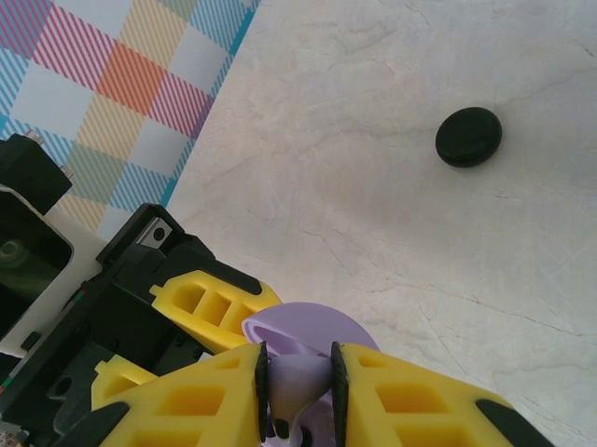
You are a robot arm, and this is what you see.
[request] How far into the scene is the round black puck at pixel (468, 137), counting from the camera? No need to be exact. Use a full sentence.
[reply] From the viewpoint of this photo, the round black puck at pixel (468, 137) is 28cm away.
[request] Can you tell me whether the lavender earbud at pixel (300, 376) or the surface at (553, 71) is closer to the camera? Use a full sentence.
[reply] Looking at the lavender earbud at pixel (300, 376) and the surface at (553, 71), what sits nearer the lens is the lavender earbud at pixel (300, 376).
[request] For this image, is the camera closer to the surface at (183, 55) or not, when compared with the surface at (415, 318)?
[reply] no
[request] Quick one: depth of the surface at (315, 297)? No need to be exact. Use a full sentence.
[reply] The surface at (315, 297) lies at roughly 37cm from the camera.
